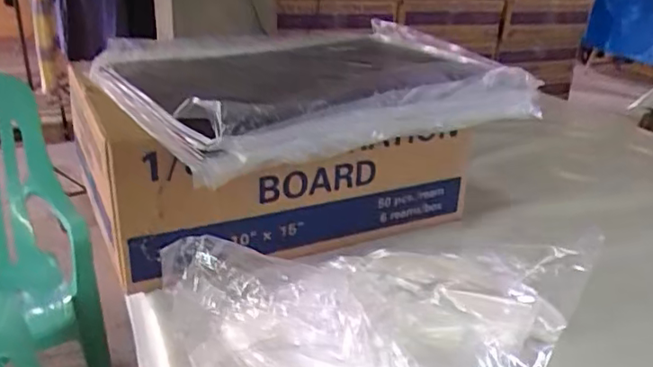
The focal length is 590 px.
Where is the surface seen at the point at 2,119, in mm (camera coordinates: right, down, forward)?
(-1104, -219, 2007)

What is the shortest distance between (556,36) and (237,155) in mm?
2124

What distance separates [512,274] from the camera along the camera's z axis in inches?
28.06

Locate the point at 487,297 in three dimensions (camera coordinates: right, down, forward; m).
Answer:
(0.184, 0.130, 0.674)

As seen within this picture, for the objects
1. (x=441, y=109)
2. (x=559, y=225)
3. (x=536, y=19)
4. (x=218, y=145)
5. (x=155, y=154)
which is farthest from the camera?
(x=536, y=19)

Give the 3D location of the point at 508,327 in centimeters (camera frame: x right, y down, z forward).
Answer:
(20.2, 16.0, 65.4)

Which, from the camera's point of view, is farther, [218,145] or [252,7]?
[252,7]

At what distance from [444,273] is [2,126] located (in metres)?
1.774

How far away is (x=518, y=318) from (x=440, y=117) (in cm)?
27.3

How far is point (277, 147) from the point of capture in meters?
0.626

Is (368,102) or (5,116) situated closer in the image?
(368,102)

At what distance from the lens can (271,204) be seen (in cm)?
77.1

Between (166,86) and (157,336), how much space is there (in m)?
0.337

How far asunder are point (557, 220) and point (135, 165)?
698 millimetres

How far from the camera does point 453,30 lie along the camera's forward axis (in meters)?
2.063

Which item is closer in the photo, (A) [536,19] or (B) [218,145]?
(B) [218,145]

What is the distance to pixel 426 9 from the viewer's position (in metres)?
1.841

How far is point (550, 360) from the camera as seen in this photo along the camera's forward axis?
0.662 metres

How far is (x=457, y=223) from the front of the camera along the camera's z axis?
3.150 feet

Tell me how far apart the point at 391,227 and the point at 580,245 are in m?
0.288

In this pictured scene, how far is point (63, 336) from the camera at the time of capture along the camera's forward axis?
5.321 ft

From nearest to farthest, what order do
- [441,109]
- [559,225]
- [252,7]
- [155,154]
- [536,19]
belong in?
[155,154], [441,109], [559,225], [252,7], [536,19]

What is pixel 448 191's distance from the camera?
907mm
